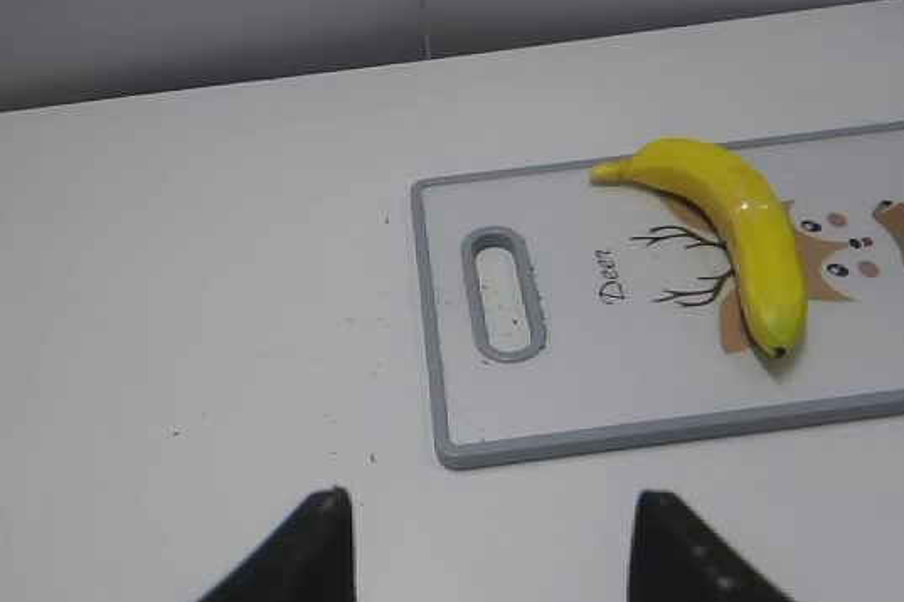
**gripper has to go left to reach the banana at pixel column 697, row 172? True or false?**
False.

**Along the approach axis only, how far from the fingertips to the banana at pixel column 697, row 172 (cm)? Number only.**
40.9

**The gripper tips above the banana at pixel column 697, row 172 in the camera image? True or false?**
False.

